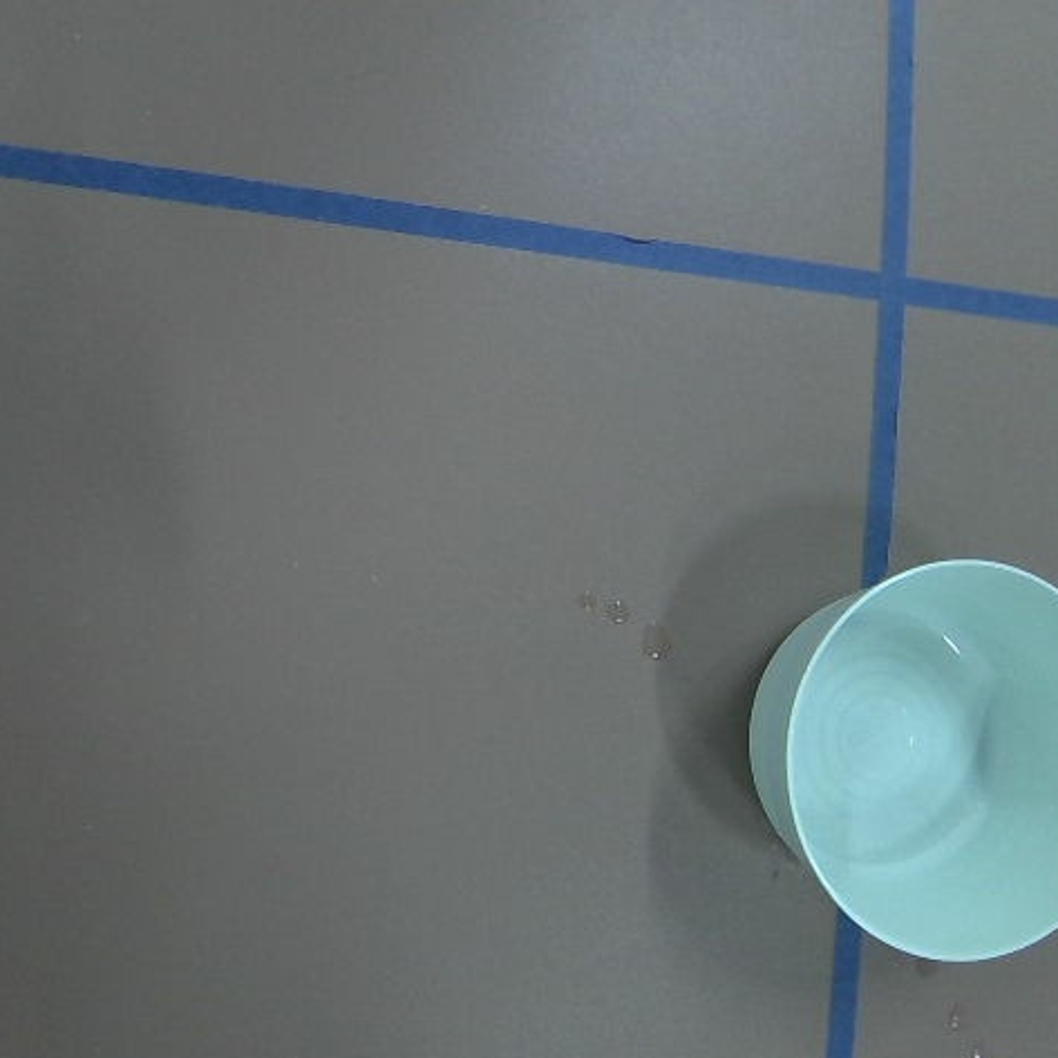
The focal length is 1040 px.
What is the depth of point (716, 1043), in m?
0.344
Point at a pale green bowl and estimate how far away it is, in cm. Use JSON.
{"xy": [933, 743], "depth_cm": 35.7}
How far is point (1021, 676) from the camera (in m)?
0.349
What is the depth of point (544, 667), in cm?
34.0
